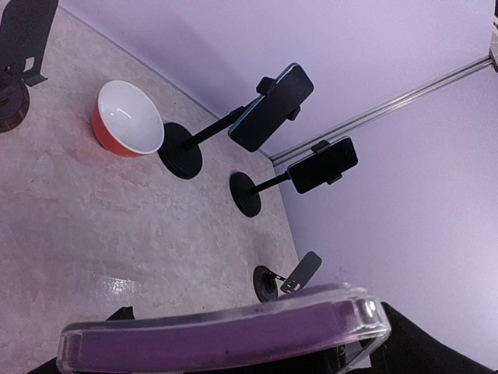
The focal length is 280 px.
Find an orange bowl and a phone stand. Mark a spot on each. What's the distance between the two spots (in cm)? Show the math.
Orange bowl: at (127, 121), depth ~ 37.1 cm
Phone stand: at (265, 278), depth ~ 57.2 cm
Offset across the image ~ 36.4 cm
Depth offset = 57.2 - 37.1 = 20.1 cm
Straight-line distance = sqrt(offset across the image**2 + depth offset**2) = sqrt(36.4**2 + 20.1**2) = 41.6 cm
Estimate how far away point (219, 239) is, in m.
0.500
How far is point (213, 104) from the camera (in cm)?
70.0
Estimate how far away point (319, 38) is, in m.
0.568
